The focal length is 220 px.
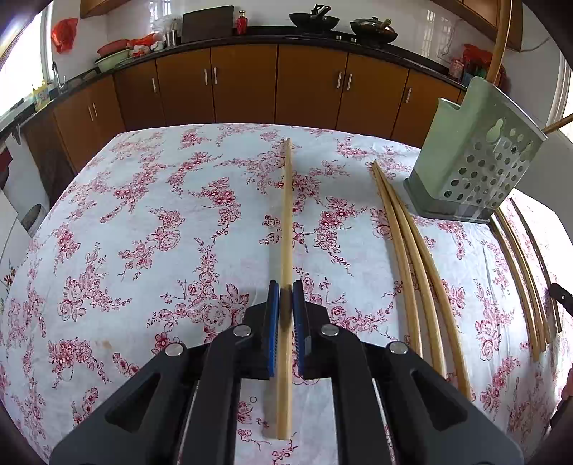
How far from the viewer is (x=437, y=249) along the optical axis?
0.157 meters

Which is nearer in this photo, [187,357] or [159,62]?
[187,357]

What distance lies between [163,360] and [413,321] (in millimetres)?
136

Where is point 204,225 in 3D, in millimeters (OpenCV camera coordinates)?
(-61, -5, 157)

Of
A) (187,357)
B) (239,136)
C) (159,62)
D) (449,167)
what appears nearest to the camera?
(187,357)

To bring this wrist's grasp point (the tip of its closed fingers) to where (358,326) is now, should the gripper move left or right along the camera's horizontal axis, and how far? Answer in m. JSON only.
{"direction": "right", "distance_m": 0.043}

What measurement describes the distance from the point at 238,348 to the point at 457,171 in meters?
0.197

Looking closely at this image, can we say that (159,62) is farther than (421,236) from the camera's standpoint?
Yes

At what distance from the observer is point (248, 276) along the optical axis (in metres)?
0.134

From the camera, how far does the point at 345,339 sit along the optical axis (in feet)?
0.234

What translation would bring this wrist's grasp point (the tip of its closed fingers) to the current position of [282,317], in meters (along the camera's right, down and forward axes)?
(-0.002, 0.012, -0.014)

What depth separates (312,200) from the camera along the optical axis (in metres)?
0.181

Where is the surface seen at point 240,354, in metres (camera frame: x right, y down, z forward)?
(-0.016, 0.043, 0.069)

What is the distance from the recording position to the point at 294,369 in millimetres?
101

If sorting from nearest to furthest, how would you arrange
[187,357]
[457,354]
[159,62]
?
[187,357] < [457,354] < [159,62]

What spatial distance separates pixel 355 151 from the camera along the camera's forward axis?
239mm

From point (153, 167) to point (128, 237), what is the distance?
9.9 cm

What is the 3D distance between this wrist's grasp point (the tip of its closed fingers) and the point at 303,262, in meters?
0.023

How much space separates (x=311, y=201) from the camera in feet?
0.593

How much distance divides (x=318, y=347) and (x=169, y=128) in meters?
0.328

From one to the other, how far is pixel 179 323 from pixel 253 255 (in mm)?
65

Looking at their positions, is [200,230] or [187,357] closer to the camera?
[187,357]

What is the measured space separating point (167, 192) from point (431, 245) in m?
0.238

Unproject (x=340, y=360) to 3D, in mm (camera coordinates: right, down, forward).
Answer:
(17, 41, 61)

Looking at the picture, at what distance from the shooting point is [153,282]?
124 millimetres

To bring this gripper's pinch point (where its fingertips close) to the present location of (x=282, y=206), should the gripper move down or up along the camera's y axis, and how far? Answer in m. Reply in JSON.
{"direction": "up", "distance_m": 0.055}

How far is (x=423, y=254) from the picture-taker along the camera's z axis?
5.89 inches
